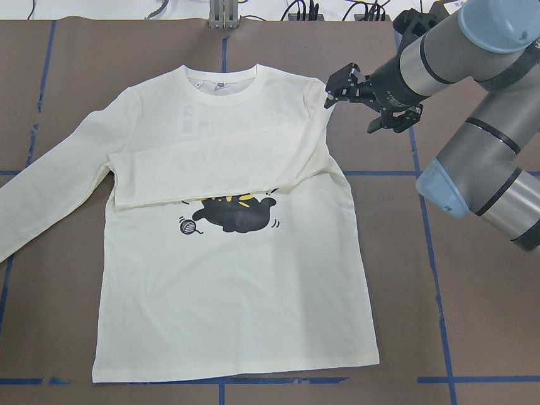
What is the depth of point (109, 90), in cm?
97.2
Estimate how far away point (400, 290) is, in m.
0.820
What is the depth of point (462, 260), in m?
0.835
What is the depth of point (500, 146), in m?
0.528
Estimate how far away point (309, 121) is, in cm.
93.2
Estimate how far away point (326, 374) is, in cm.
76.3
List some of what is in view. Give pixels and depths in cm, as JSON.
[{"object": "aluminium frame post", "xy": [223, 14], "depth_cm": 99.2}]
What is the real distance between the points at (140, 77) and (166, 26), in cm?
15.4
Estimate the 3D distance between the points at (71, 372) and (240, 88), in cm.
66.3
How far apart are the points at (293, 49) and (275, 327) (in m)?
0.640
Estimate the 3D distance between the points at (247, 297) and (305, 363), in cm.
15.3
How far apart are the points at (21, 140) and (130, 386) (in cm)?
55.7
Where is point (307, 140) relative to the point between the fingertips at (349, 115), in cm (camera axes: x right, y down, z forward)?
-5.1, 1.7, 13.6
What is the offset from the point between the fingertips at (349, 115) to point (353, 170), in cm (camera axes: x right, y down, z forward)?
4.5, 7.8, 13.7
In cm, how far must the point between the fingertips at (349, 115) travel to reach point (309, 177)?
16.7
